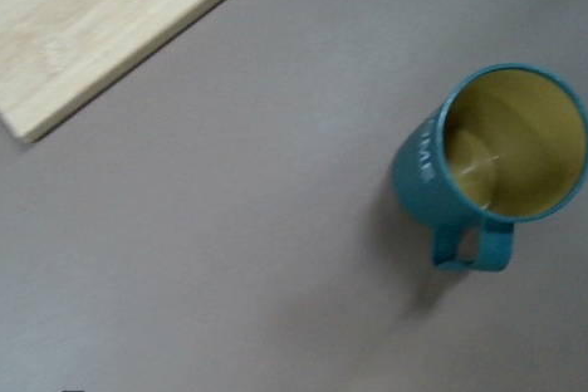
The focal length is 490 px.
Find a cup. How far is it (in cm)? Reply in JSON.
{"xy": [501, 155], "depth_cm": 33.0}
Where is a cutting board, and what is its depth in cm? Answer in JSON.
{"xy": [27, 6], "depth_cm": 33.3}
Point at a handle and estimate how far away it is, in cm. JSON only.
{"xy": [493, 255], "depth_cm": 25.8}
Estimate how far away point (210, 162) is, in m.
0.34
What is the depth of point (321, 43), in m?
0.35
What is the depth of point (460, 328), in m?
0.34
